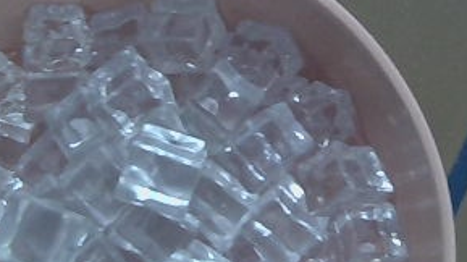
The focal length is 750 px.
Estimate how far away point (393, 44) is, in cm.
31.6
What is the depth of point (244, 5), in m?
0.26
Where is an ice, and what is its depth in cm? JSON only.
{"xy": [57, 36], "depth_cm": 26.9}
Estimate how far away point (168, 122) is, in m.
0.26
